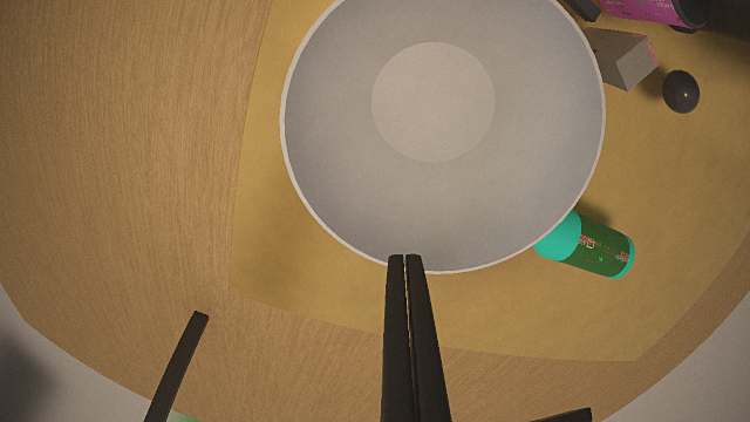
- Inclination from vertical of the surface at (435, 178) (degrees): 52
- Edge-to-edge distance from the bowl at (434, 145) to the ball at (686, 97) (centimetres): 18.3
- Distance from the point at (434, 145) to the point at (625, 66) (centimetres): 21.0
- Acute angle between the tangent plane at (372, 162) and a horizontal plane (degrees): 44
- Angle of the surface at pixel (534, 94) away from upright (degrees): 41
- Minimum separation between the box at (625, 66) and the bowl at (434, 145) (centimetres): 3.0
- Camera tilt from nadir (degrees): 33
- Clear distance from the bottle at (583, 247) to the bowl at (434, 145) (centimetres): 2.8
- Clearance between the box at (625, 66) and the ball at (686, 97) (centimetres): 10.4
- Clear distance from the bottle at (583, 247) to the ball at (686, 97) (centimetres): 18.3
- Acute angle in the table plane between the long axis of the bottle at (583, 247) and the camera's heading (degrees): 74
